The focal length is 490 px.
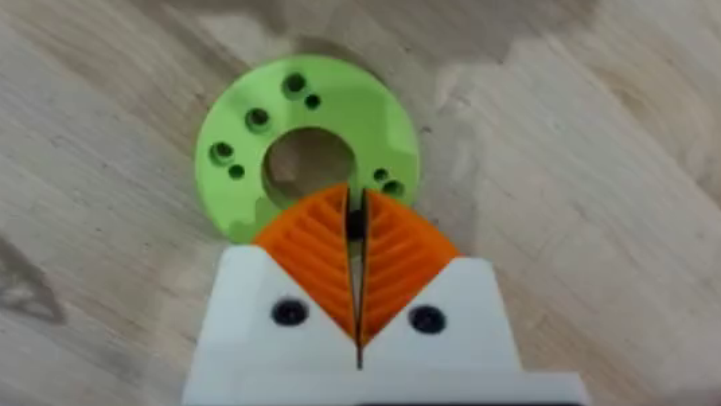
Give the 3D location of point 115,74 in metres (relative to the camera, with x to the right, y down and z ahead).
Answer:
(-0.097, -0.051, 0.190)

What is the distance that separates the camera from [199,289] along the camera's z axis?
0.228 metres

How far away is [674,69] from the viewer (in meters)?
0.223

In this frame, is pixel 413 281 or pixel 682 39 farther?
pixel 682 39

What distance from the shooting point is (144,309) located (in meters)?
0.228

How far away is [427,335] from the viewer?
0.413 feet

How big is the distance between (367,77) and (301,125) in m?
0.032

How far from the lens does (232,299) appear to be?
14.1 cm

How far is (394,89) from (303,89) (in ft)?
0.134

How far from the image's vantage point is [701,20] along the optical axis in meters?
0.216

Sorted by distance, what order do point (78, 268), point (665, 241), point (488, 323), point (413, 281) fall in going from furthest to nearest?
point (665, 241)
point (78, 268)
point (413, 281)
point (488, 323)

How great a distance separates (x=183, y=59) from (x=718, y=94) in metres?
0.239

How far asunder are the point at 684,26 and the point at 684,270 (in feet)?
0.414

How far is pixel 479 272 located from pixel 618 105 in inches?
5.15

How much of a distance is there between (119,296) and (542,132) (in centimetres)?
20.7

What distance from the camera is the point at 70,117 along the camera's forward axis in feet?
0.633

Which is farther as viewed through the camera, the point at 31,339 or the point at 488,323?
the point at 31,339

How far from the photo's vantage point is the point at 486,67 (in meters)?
0.210

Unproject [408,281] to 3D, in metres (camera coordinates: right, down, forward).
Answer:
(0.014, 0.024, 0.149)

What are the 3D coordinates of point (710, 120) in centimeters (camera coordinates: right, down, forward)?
(16.5, -3.9, 23.4)

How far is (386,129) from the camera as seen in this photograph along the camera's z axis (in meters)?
0.194

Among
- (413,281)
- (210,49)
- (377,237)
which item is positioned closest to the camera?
(413,281)

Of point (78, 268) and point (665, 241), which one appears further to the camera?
point (665, 241)
